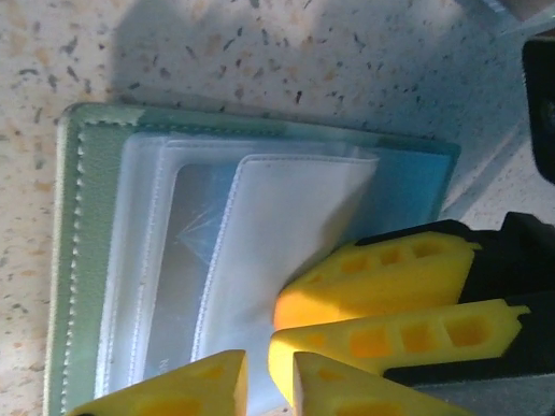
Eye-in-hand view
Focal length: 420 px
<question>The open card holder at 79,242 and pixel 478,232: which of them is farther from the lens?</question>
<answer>Pixel 478,232 is the farther one.</answer>
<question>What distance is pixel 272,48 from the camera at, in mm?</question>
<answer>Roughly 106 millimetres.</answer>
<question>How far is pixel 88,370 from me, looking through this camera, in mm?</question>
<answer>Maybe 101 millimetres.</answer>
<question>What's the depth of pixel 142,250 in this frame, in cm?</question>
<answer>Estimated at 9.5 centimetres.</answer>
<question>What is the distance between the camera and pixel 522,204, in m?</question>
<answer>Somewhere near 0.280 metres.</answer>
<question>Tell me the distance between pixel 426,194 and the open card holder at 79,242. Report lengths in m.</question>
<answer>Around 0.136 metres, point to point.</answer>
